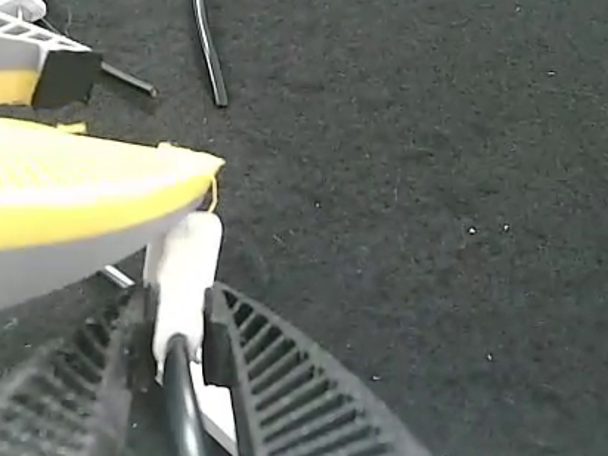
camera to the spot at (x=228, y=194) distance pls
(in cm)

22.7 cm

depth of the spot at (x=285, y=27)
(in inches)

10.7 in

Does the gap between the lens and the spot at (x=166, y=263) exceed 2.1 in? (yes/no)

yes

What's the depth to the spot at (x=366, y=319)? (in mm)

213 mm

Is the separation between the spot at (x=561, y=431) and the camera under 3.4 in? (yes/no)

no

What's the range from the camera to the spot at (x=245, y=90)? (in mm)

251 mm

